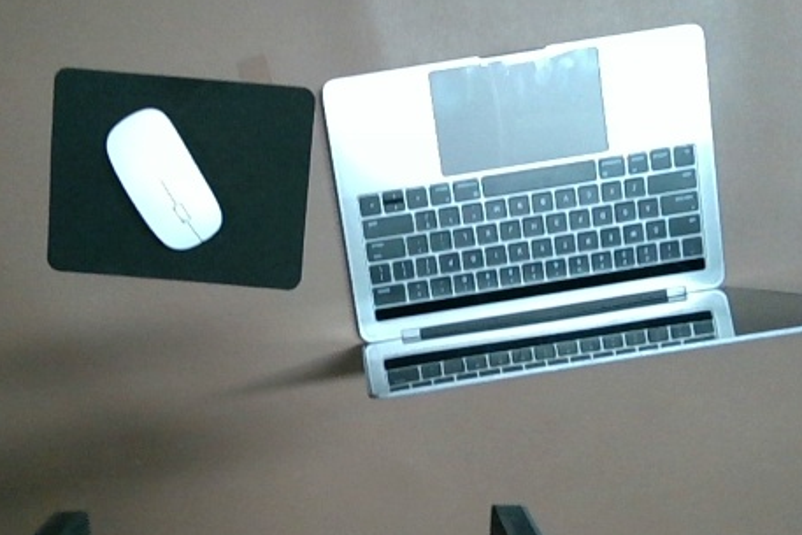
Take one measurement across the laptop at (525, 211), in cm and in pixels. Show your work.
Physical size ≈ 30.3 cm
Opposite edges: (345, 240), (716, 182)
Size in the image = √((716 - 345)² + (240 - 182)²) = 376 px
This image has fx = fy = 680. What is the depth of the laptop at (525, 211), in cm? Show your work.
Distance = focal length · physical size / size in the image = 680 · 30.3 / 376 = 54.8 cm
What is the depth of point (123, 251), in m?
0.550
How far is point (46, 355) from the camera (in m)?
0.560
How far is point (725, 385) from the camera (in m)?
0.569
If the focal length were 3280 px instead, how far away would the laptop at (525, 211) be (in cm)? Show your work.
Distance = focal length · physical size / size in the image = 3280 · 30.3 / 376 = 264.3 cm
